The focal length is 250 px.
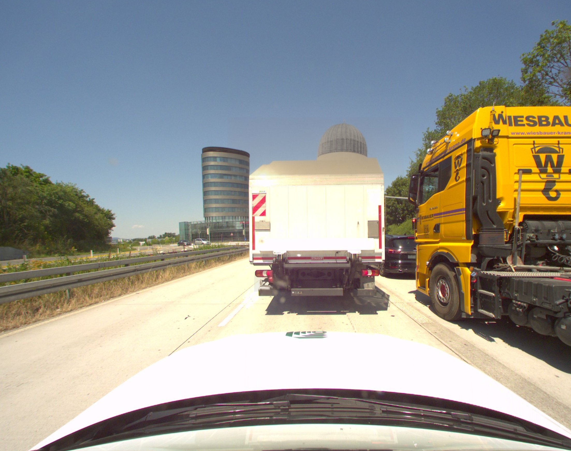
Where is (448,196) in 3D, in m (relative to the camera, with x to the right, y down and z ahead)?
(2.95, -0.50, 4.37)

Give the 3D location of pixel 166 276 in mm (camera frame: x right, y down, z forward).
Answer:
(-4483, 1944, 9755)

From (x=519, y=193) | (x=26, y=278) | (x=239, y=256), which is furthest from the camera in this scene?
(x=239, y=256)

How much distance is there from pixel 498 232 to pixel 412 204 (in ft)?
6.80

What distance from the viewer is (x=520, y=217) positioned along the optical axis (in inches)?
159

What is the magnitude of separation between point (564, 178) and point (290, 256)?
4.63m

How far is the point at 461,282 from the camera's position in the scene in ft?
12.6

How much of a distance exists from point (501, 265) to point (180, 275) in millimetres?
10433

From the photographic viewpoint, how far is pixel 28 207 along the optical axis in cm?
2595

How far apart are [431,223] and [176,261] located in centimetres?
988

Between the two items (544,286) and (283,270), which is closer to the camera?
(544,286)

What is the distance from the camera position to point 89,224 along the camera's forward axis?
4008 centimetres

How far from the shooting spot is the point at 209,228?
165 feet

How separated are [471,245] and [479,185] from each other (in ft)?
3.35

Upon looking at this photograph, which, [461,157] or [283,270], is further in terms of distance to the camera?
[283,270]

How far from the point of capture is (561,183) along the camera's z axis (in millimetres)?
3698

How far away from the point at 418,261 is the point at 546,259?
7.28ft

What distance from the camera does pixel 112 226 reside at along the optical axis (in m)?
62.8

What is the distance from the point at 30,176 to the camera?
30963 millimetres

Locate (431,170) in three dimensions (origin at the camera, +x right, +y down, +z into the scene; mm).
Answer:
(3101, -1135, 5177)

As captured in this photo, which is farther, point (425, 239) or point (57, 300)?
point (57, 300)

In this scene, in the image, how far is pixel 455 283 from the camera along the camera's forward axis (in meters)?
4.07

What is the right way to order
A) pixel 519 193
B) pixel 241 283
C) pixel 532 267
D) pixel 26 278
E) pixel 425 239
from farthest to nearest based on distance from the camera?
pixel 241 283 > pixel 26 278 > pixel 425 239 > pixel 519 193 > pixel 532 267
